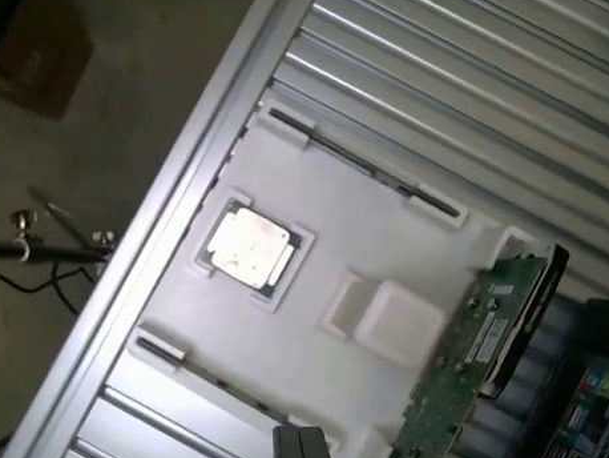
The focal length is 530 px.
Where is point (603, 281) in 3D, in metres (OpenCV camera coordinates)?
(0.202, 0.036, 0.369)

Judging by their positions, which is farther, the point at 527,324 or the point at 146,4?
the point at 146,4

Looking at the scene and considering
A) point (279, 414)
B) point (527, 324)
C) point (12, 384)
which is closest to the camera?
point (527, 324)

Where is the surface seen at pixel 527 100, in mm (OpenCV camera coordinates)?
(153, -89, 377)

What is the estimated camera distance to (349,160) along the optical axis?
0.341 metres

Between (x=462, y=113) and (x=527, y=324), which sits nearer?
(x=527, y=324)

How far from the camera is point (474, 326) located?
0.312 m

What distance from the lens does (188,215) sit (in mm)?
351

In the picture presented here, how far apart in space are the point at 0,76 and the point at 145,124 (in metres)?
0.338

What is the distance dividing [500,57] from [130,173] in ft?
3.236

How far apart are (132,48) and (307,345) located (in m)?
1.120

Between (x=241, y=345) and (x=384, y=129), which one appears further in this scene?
(x=384, y=129)

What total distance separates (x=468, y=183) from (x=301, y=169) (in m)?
0.116

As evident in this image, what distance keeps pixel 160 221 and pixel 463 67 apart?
23.6 cm

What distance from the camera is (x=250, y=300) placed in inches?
13.27

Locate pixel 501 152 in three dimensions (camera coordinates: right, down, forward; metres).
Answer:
(0.135, -0.052, 0.373)

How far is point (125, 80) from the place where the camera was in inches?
48.56

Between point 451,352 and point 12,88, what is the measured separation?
1070 millimetres

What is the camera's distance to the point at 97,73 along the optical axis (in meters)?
1.234

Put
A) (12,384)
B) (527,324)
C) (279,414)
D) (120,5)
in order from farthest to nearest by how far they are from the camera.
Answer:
1. (120,5)
2. (12,384)
3. (279,414)
4. (527,324)

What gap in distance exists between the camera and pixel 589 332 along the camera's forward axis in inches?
13.17

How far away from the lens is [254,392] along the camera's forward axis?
33.6 centimetres

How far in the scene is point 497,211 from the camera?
369 millimetres
